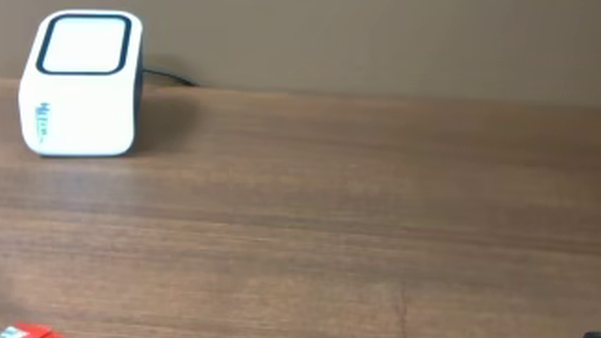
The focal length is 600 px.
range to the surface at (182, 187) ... 46 centimetres
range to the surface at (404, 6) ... 59 centimetres
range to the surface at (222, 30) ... 60 centimetres
